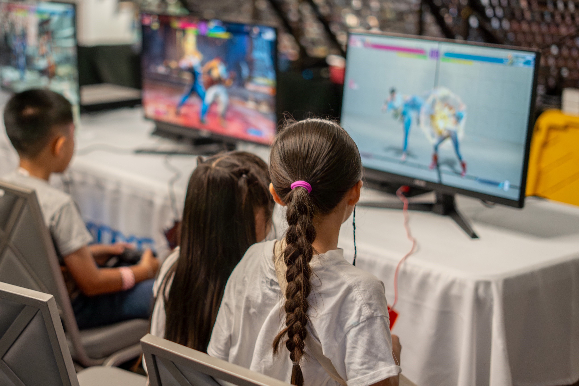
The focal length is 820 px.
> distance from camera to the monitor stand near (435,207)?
roughly 2.20 metres
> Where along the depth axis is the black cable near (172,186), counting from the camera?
roughly 2.42 metres
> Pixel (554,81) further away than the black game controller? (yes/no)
yes
